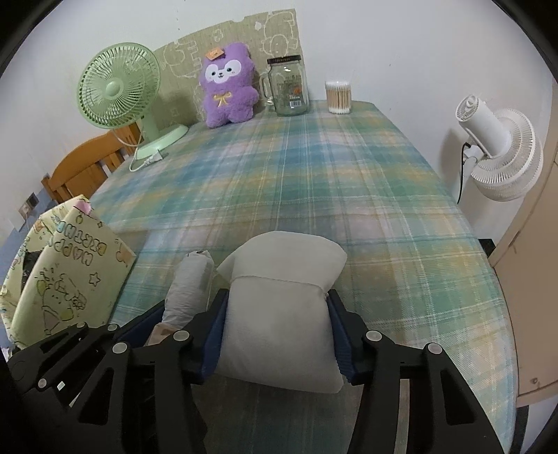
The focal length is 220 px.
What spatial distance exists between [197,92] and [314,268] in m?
0.62

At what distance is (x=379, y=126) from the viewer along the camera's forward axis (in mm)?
325

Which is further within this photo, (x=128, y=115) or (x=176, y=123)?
(x=176, y=123)

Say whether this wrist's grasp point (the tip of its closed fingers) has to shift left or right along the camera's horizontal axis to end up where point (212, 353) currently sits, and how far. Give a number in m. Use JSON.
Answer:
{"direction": "left", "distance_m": 0.028}

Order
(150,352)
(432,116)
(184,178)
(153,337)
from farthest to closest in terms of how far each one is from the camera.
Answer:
(432,116)
(184,178)
(153,337)
(150,352)

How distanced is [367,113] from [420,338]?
0.45m

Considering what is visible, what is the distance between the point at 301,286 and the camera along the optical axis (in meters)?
0.10

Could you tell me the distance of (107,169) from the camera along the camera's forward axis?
66.4 centimetres

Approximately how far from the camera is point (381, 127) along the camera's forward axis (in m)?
0.32

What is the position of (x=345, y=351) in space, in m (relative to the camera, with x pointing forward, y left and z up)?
(0.074, -0.027, -0.044)

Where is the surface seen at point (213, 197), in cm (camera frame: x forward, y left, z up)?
(25.3, 7.8, 5.3)

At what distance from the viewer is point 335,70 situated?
405 mm

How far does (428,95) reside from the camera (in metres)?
0.39

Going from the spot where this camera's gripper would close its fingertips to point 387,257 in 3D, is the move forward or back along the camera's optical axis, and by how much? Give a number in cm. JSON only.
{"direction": "forward", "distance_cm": 2.7}

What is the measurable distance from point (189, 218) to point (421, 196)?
26.4cm

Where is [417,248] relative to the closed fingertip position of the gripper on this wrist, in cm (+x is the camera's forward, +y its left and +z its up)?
(2.6, -11.8, 3.0)

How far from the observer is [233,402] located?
0.352 ft

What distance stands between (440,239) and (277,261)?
0.509 ft

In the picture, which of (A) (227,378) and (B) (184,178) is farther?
(B) (184,178)

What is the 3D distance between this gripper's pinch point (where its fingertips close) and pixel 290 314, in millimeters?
36

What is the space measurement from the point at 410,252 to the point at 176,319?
0.18 meters

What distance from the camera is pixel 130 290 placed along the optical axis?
0.590 feet

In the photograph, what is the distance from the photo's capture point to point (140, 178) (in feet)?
1.19

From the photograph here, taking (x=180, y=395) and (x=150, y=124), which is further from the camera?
(x=150, y=124)

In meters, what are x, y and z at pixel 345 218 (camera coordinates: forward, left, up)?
(0.192, -0.063, 0.021)

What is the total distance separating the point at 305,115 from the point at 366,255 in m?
0.38

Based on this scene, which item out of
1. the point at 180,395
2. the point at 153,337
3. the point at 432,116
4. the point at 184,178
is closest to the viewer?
the point at 180,395
